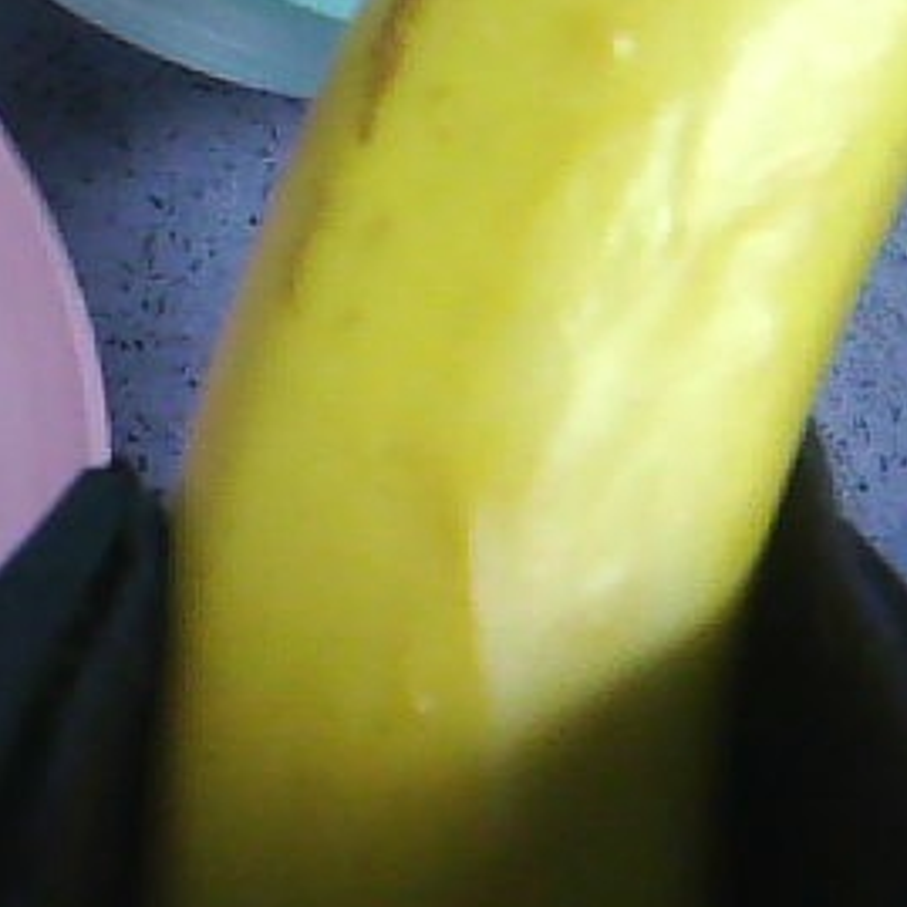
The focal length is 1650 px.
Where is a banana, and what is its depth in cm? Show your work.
Position in the image: (662, 45)
Edge pixels: (302, 142), (829, 350)
Span in the image = √((829 − 302)² + (350 − 142)²) = 567 px
Real span ≈ 3.7 cm
Distance = focal length × real span ÷ span in the image = 1650 × 3.7 ÷ 567 = 10.8 cm
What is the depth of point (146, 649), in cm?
10.5
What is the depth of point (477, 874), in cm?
9.8
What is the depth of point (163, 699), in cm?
10.8
